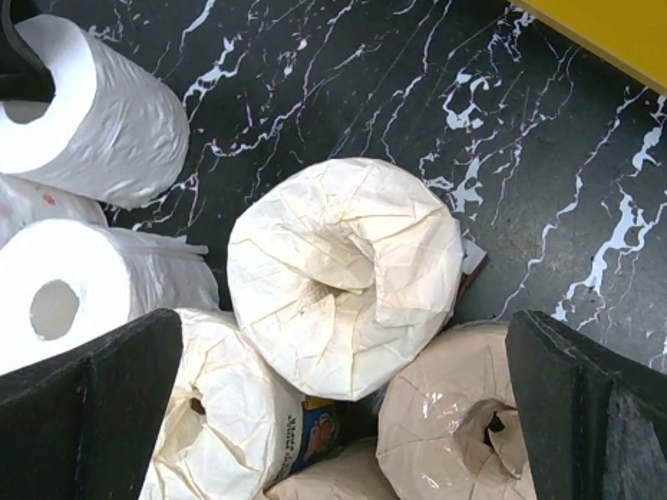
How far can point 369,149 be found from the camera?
1.306 ft

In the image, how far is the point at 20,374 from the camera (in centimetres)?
9.8

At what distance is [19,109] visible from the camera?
0.38 m

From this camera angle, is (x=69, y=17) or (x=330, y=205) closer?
(x=330, y=205)

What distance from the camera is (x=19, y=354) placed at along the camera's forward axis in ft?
1.14

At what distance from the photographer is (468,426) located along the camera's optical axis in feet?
0.84

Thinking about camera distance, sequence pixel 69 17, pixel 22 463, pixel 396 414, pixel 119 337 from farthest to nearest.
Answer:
pixel 69 17
pixel 396 414
pixel 119 337
pixel 22 463

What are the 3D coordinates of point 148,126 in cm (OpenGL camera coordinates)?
(-12.5, 8.4, -39.3)

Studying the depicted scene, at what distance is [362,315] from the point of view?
0.27 m

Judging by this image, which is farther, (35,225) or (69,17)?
(69,17)

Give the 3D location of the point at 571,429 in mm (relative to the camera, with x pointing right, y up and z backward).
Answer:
(44, -33, -101)

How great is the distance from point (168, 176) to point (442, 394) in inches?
10.63

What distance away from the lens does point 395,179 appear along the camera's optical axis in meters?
0.26

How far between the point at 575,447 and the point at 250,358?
20.5cm

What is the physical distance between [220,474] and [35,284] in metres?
0.17

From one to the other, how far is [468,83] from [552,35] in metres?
0.06

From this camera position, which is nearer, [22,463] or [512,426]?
[22,463]

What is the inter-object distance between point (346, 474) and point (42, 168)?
26.0 centimetres

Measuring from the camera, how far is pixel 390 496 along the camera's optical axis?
26.9 cm

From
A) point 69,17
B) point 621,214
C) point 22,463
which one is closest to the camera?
point 22,463

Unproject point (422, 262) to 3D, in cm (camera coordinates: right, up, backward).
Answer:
(4.0, -0.6, -25.3)

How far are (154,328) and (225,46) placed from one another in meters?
0.36

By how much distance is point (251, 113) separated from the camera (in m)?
0.43
